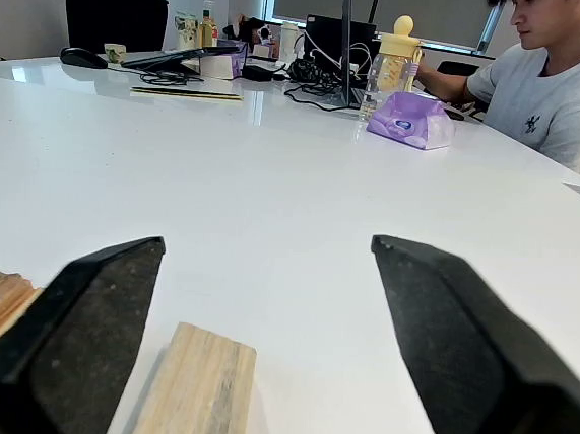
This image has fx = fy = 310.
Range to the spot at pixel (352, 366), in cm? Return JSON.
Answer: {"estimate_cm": 14.4}
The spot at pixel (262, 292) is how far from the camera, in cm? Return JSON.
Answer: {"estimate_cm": 17.6}
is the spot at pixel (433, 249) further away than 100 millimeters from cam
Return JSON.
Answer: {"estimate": false}
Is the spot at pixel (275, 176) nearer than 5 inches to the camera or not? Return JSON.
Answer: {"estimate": false}
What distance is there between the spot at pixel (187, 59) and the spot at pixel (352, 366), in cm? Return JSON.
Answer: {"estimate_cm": 83.7}
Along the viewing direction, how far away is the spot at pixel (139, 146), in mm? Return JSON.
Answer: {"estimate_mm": 329}
